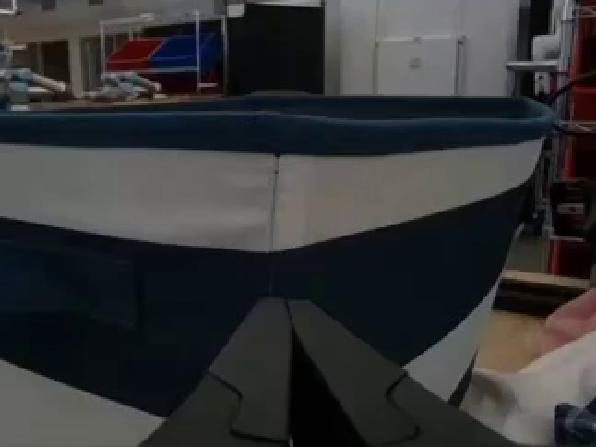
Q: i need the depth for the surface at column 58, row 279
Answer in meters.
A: Around 0.202 m
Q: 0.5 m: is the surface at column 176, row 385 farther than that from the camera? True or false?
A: False
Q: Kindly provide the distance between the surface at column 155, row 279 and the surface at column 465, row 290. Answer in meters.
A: Around 0.136 m
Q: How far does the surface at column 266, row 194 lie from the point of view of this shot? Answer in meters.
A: Around 0.160 m
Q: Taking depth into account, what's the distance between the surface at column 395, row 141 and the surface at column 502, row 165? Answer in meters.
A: Around 0.082 m
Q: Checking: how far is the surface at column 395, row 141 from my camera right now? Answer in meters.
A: Around 0.181 m
